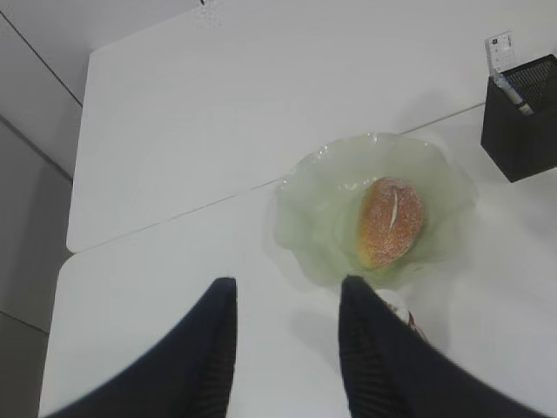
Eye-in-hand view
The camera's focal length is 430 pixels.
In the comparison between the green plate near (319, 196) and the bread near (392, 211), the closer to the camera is the bread.
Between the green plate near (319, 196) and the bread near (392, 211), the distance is 121 mm.
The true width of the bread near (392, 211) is 66 mm.
